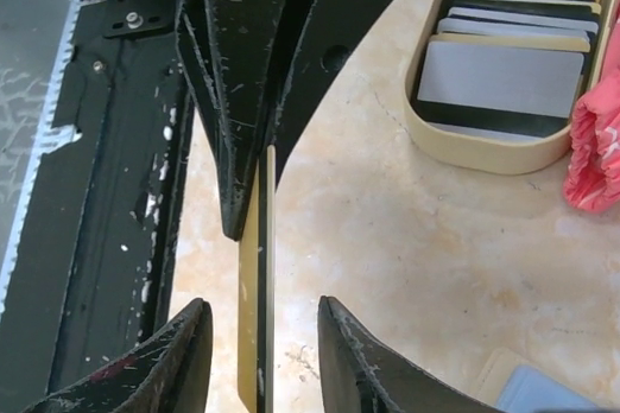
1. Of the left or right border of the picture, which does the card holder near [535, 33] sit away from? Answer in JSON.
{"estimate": "left"}
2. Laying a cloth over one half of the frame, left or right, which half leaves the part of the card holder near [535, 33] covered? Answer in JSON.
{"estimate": "right"}
